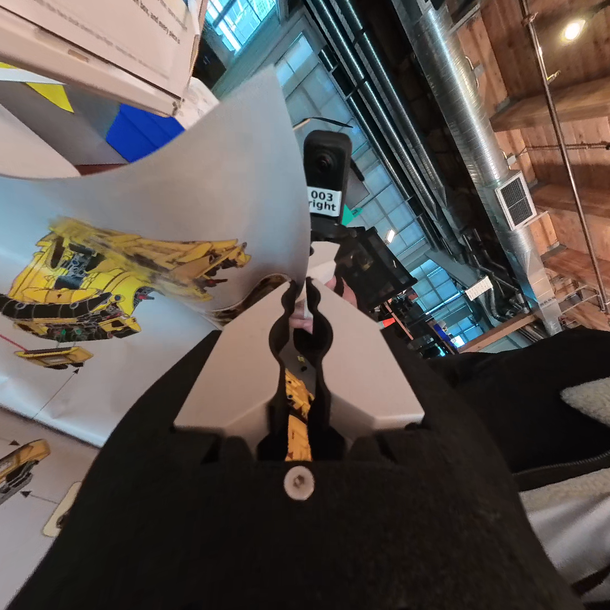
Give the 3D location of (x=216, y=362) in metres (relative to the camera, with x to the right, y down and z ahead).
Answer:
(-0.028, 0.018, 0.081)

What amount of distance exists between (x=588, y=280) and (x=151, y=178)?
17.578 feet

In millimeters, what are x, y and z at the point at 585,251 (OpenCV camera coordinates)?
(4161, -794, 3798)

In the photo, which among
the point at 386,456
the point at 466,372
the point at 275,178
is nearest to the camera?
the point at 386,456

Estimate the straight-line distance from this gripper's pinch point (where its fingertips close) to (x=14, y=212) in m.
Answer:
0.22

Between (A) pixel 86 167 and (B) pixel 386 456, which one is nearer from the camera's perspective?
(B) pixel 386 456

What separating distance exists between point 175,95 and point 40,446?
0.32 metres

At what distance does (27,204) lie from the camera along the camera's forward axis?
15.8 centimetres

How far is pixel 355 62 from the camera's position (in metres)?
4.82

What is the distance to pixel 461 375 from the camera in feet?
1.40

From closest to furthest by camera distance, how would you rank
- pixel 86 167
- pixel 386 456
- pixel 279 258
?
pixel 386 456 < pixel 279 258 < pixel 86 167

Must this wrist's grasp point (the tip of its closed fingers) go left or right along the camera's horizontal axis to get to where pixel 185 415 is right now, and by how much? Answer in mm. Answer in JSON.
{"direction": "left", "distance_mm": 31}

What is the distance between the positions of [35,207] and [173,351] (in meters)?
0.14

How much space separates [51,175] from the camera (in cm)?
25.6

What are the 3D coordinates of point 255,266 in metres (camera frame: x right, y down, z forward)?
(-0.027, -0.021, 0.142)

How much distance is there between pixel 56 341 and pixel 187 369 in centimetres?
14.9

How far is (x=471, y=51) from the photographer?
3.19 meters

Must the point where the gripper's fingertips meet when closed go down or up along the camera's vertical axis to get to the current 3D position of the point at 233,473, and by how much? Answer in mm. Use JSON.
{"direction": "down", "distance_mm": 48}

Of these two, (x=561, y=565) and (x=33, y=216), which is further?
(x=561, y=565)

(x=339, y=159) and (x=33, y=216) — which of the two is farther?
(x=339, y=159)

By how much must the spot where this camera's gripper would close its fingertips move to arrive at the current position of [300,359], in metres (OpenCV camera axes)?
(-0.008, 0.111, 0.301)

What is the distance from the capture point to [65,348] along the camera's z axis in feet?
0.54

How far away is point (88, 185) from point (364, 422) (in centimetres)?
14.6

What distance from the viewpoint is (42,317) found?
0.16 m

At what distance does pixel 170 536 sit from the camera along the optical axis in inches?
1.69

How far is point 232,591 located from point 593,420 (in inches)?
16.99

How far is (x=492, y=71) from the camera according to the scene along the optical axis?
3293 mm
